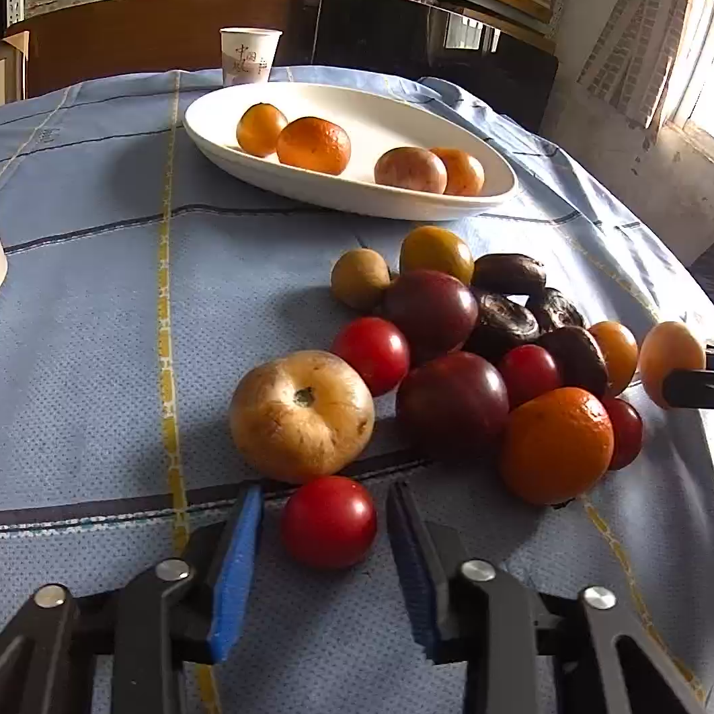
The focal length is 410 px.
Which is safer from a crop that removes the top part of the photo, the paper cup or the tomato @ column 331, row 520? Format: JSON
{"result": "the tomato"}
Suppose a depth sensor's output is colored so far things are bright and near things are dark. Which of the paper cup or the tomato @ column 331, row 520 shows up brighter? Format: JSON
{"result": "the paper cup"}
